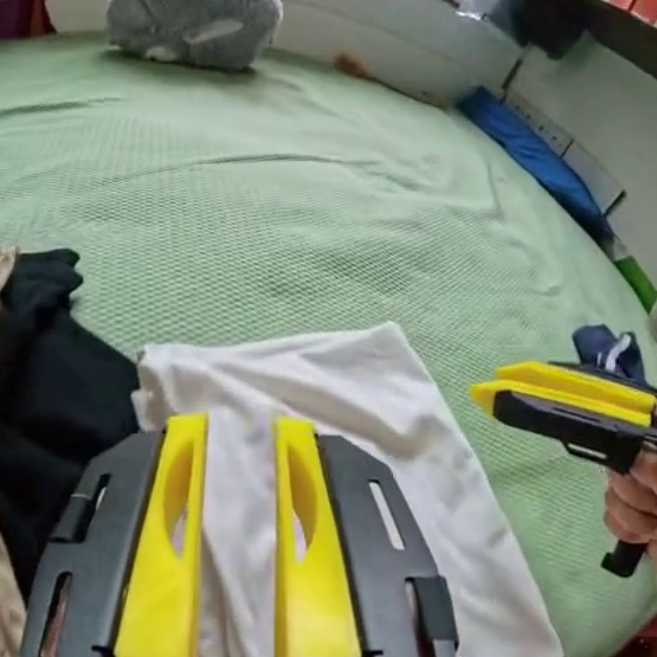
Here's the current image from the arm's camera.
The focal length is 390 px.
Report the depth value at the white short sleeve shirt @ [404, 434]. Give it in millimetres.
298
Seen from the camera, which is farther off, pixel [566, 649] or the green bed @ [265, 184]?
green bed @ [265, 184]
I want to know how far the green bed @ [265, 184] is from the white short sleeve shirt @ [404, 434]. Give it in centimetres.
32.9
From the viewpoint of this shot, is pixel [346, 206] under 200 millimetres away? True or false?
False
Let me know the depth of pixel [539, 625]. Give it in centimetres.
23.4
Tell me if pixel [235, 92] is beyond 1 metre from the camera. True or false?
False
